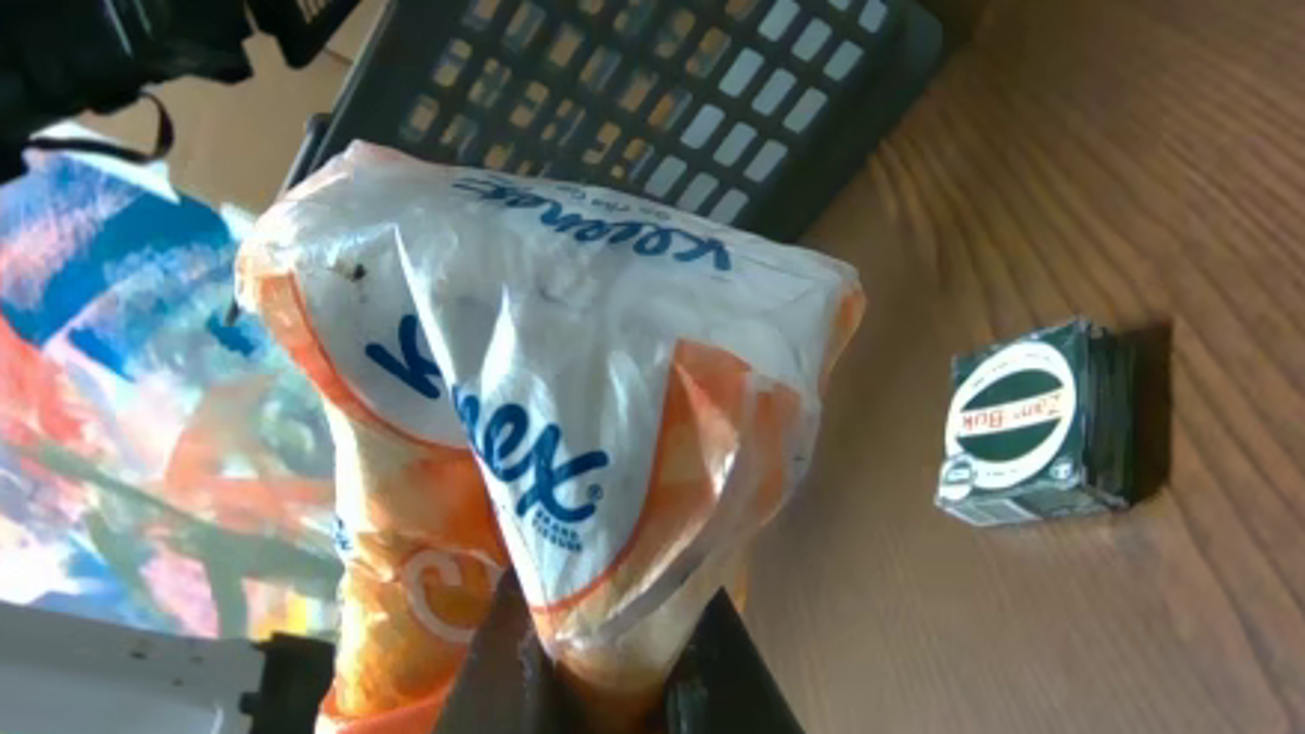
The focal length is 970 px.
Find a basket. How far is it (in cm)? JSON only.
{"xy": [655, 37], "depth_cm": 50.5}
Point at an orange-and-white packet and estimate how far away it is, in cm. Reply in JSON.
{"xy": [563, 346], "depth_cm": 7.8}
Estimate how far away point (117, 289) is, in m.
1.08
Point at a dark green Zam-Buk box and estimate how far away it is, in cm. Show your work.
Position in the image: (1038, 435)
Edge pixels: (946, 421), (1131, 421)
Apparent size = 1131 - 946 = 185 px
True size: about 6.2 cm
Distance from the camera = focal length * true size / apparent size = 970 * 6.2 / 185 = 32.5 cm
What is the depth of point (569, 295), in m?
0.08
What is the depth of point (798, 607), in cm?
43.3
